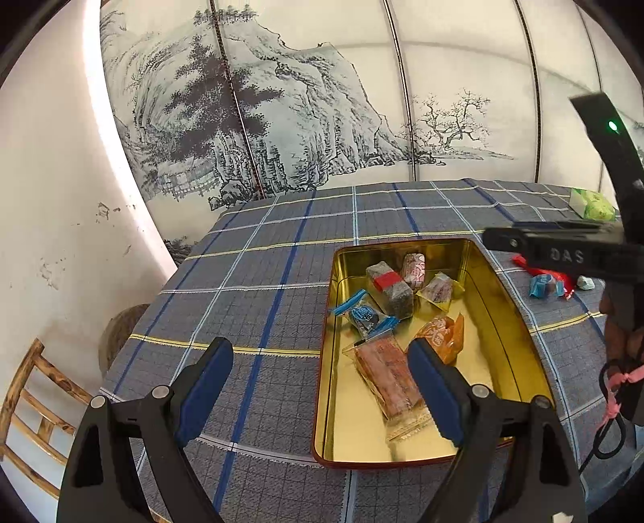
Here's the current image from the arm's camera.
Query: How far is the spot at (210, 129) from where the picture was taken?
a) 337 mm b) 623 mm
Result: b
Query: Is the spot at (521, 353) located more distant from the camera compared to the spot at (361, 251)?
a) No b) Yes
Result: a
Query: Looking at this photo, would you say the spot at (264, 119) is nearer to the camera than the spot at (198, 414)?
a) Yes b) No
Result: b
